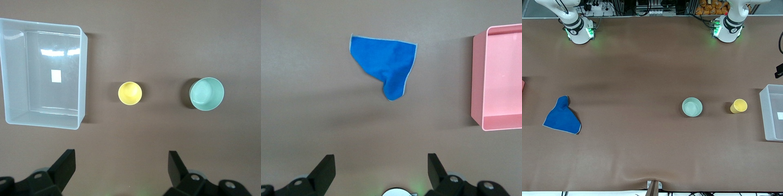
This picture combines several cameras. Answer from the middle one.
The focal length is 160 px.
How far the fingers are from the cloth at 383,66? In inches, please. That's about 17 in.
